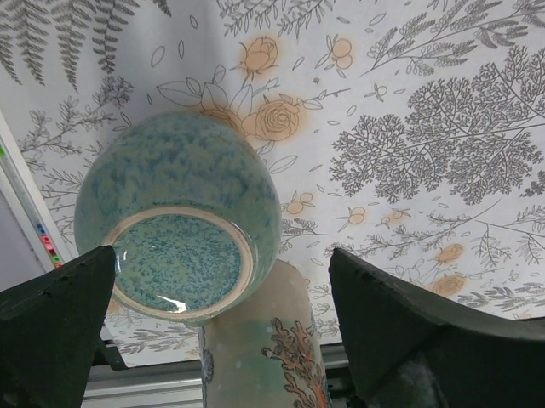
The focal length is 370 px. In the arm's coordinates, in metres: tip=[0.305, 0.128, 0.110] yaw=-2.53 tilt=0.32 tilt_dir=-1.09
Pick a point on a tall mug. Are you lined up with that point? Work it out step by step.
Tall mug: pixel (261, 360)
Spot straight below the gripper: (218, 236)
Error right in the picture ≈ 0.025 m
Error up in the picture ≈ -0.097 m
Picture right, in the arm's axes = (cos(yaw), sin(yaw)) = (cos(-2.53), sin(-2.53)) = (-0.819, -0.574)
Picture up, in the arm's axes = (-sin(yaw), cos(yaw)) = (0.574, -0.819)
Move = error right · picture right + error up · picture up = 0.025 · (-0.819, -0.574) + (-0.097) · (0.574, -0.819) = (-0.076, 0.065) m
Target = tip + move = (0.305, 0.128) + (-0.076, 0.065) = (0.229, 0.193) m
Distance to move = √((-0.076)² + 0.065²) = 0.100 m
Lined up (within 0.02 m)? 0.100 ≥ 0.02, so no
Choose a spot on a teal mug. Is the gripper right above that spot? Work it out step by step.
Teal mug: pixel (179, 204)
Spot straight below the gripper: (218, 236)
Error right in the picture ≈ -0.015 m
Error up in the picture ≈ 0.017 m
Picture right, in the arm's axes = (cos(yaw), sin(yaw)) = (cos(-2.53), sin(-2.53)) = (-0.819, -0.574)
Picture up, in the arm's axes = (-sin(yaw), cos(yaw)) = (0.574, -0.819)
Move = error right · picture right + error up · picture up = -0.015 · (-0.819, -0.574) + 0.017 · (0.574, -0.819) = (0.022, -0.005) m
Target = tip + move = (0.305, 0.128) + (0.022, -0.005) = (0.327, 0.123) m
Distance to move = √(0.022² + (-0.005)²) = 0.023 m
Lined up (within 0.02 m)? 0.023 ≥ 0.02, so no
